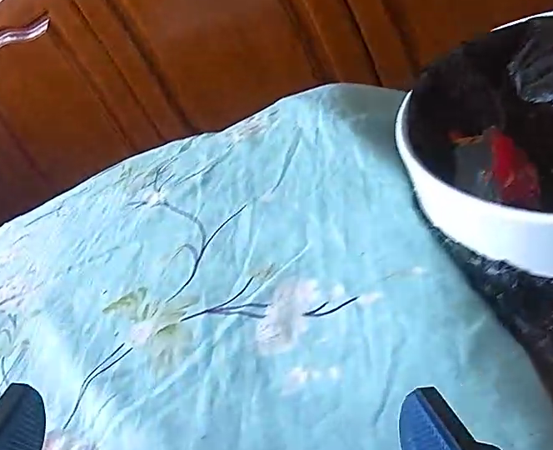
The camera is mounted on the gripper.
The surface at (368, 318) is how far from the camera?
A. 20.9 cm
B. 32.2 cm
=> A
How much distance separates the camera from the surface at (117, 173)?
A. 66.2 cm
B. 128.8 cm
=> A
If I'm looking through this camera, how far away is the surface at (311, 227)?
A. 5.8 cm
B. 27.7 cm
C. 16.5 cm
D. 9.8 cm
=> B
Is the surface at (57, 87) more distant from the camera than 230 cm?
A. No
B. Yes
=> A
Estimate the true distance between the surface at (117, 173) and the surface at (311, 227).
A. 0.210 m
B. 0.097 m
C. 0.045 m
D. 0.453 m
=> D
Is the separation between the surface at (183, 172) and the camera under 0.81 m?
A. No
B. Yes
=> B
